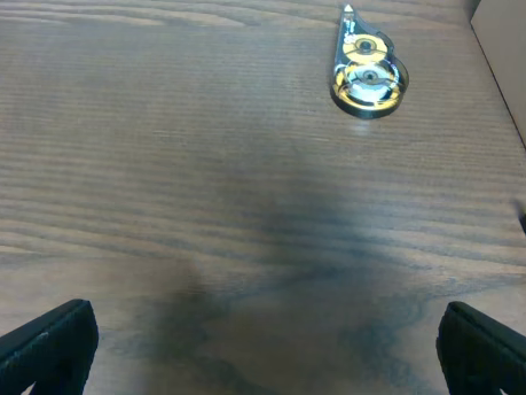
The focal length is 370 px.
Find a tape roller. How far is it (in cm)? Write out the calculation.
Location: (369, 83)
Opposite edges: (334, 58), (404, 69)
Apparent span = √((404 − 334)² + (69 − 58)²) = 71 px
Real span ≈ 4.4 cm
Distance = focal length × real span ÷ apparent span = 370 × 4.4 ÷ 71 = 22.9 cm
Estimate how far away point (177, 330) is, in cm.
17.2
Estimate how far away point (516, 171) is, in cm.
21.0
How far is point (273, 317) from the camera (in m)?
0.17
